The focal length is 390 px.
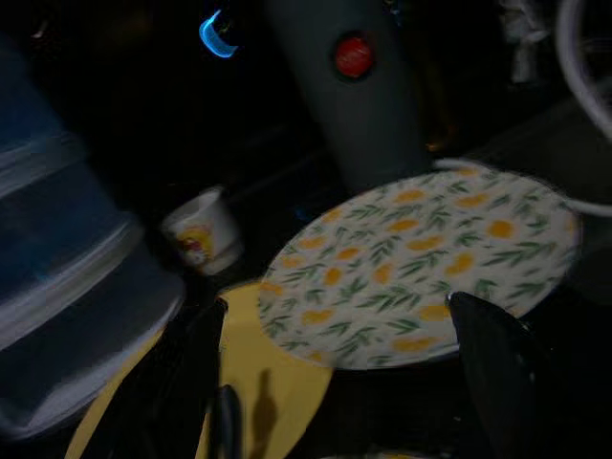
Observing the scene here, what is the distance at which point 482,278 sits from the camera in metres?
0.202

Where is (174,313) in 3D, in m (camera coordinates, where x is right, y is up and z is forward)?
(-0.138, -0.086, 0.395)

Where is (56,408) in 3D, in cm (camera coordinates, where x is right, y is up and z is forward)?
(-22.3, -15.9, 34.0)

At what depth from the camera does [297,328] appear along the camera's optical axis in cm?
22.9

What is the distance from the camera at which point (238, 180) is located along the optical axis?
53.5 centimetres

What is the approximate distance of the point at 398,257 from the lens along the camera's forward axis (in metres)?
0.253

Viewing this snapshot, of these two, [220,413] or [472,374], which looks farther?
[220,413]

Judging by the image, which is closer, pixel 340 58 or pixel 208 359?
pixel 208 359

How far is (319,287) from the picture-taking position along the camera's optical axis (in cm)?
26.2

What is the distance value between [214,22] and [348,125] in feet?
0.705

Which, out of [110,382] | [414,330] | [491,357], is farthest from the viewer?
[110,382]

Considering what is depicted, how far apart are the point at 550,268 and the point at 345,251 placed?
0.135 meters

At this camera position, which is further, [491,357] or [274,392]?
[274,392]

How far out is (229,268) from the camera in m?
0.453

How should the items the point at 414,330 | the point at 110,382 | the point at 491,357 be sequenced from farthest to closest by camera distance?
1. the point at 110,382
2. the point at 414,330
3. the point at 491,357

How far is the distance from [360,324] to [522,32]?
0.466 meters

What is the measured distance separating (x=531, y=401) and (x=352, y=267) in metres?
0.196

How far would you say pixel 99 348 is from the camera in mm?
376

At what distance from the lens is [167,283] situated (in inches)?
17.42

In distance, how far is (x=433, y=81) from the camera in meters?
0.467

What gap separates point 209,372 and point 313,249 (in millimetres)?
211

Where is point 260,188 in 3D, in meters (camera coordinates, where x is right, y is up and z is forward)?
(-0.068, 0.057, 0.543)
